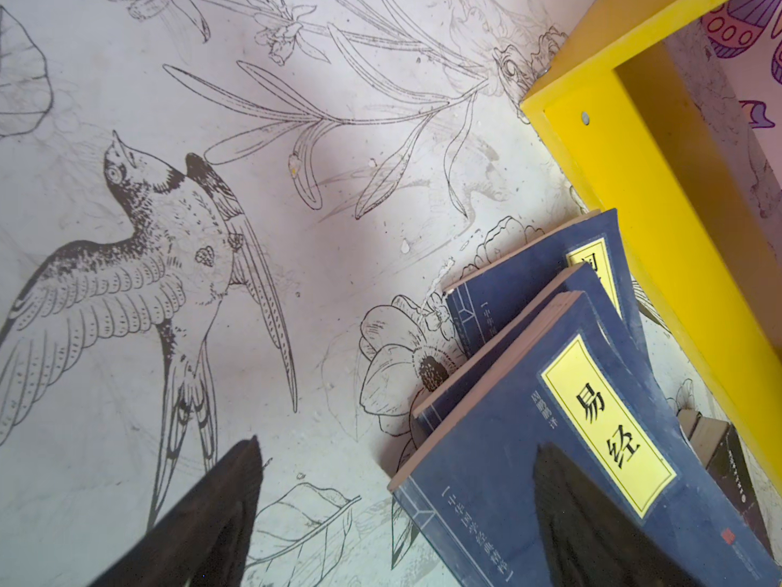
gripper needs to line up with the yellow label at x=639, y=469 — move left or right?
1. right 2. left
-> 1. right
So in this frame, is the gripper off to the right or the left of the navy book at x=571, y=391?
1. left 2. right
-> 1. left
